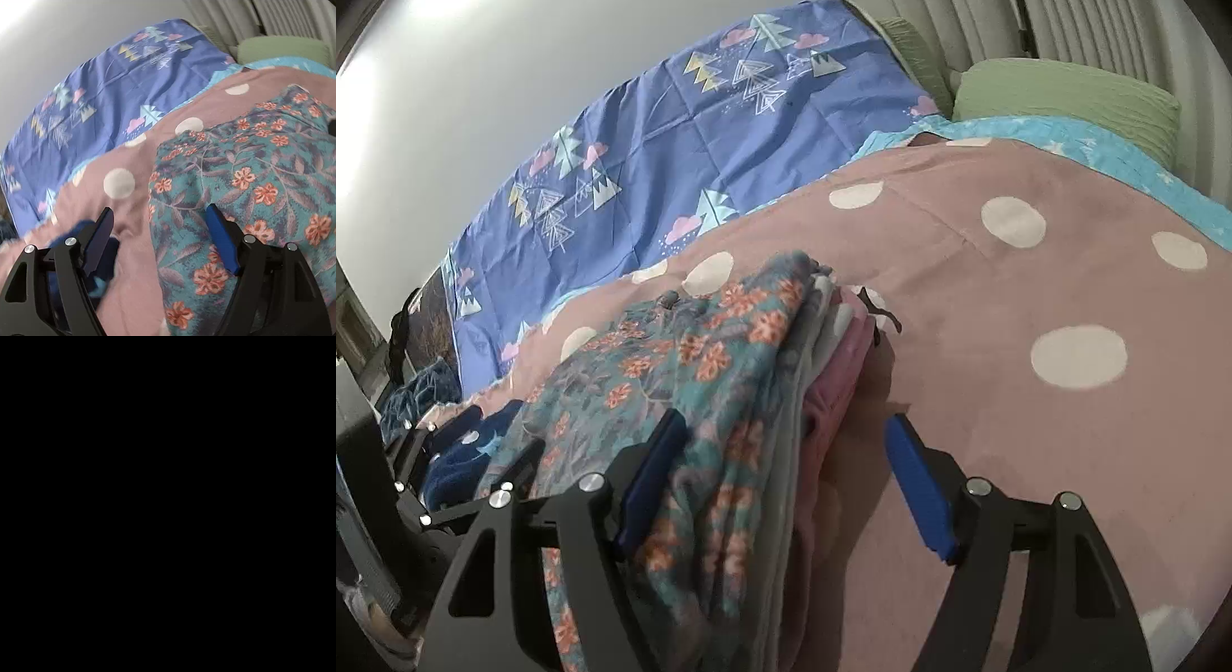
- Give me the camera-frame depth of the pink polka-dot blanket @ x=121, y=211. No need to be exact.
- approximately 27 centimeters
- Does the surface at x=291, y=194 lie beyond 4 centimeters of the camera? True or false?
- true
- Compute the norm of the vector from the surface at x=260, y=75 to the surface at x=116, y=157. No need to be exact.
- approximately 52 centimeters
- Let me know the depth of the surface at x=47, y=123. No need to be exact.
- approximately 59 centimeters
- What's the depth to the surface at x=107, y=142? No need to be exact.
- approximately 65 centimeters
